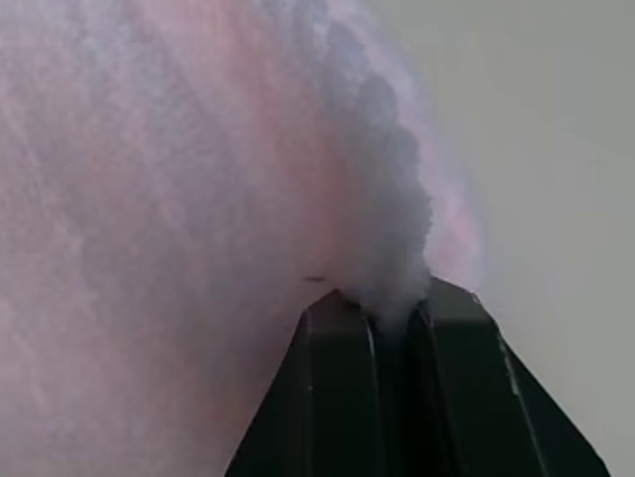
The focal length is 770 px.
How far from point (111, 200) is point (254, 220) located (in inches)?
0.83

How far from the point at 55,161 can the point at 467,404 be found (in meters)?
0.071

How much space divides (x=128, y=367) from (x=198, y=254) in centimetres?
1.8

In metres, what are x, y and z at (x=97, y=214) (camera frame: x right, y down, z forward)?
(-0.031, -0.003, 0.107)

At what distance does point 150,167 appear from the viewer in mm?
107

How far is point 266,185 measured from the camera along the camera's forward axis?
10.3cm

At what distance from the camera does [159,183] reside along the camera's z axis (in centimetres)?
10.6

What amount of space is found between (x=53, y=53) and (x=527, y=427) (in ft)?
0.280

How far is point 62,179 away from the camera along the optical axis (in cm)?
10.9

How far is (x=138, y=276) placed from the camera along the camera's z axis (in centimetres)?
10.5

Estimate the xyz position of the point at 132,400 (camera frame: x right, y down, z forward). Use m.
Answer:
(-0.025, 0.022, 0.105)

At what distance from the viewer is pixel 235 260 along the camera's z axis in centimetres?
10.3

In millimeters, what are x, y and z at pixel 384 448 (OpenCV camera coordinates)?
(6, 18, 64)

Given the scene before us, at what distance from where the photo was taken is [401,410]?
7.5cm

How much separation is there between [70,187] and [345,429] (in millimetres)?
62

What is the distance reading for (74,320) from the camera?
107 millimetres

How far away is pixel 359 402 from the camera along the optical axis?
0.068m

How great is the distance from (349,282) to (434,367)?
17mm
